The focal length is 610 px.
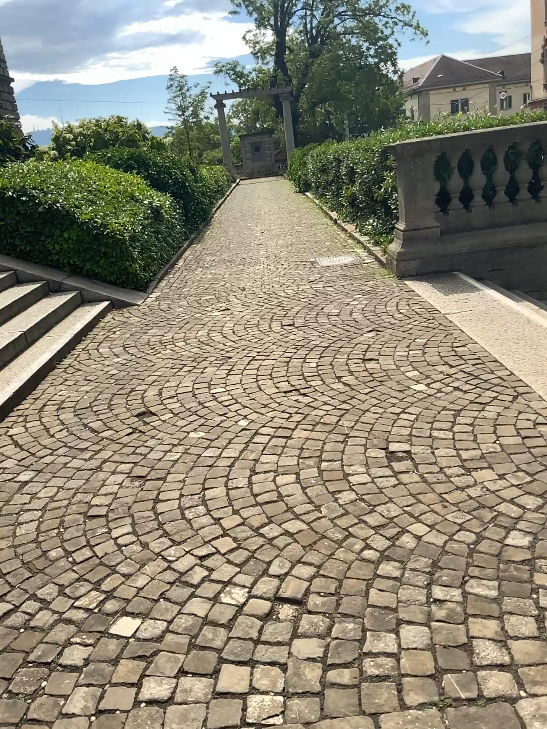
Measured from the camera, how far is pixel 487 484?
262cm

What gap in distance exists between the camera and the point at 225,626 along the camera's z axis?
1.99 m

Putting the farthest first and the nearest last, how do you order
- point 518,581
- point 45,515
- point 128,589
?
point 45,515
point 128,589
point 518,581

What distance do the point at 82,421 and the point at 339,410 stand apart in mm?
1659

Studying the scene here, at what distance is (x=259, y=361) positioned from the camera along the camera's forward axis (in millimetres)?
4578

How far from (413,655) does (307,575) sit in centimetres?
50

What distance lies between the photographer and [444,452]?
9.66ft

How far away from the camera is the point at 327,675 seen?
1.76 meters

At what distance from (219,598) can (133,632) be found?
0.30 metres

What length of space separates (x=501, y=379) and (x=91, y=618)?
2700 millimetres

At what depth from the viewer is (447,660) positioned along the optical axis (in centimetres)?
176

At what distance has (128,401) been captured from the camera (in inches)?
164

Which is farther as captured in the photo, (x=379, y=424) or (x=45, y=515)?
(x=379, y=424)

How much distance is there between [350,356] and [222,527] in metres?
2.17

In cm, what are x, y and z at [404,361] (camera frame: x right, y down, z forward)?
(92, 4, 422)

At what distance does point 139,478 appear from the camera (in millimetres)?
3061

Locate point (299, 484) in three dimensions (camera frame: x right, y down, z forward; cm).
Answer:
(12, 59, 281)

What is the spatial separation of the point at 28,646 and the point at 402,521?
1434mm

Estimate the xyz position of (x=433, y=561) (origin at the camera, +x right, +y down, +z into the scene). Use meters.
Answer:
(0.58, 0.73, 2.18)

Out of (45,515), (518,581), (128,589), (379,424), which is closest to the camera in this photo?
(518,581)

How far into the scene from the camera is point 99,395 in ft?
14.3

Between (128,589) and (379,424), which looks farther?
(379,424)
